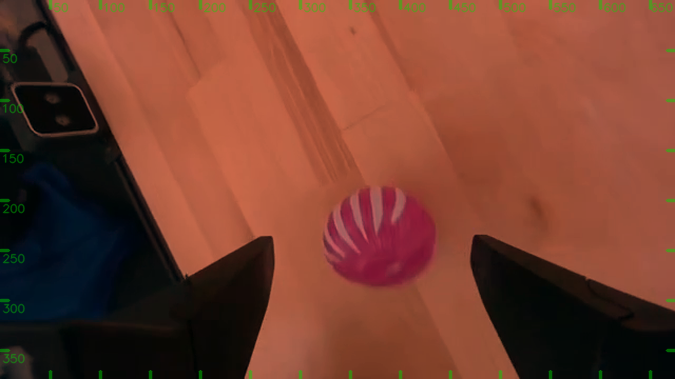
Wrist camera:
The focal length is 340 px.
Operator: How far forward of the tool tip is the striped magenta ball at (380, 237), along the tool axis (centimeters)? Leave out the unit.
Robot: 3.2
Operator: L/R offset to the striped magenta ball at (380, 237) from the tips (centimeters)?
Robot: right: 0.7
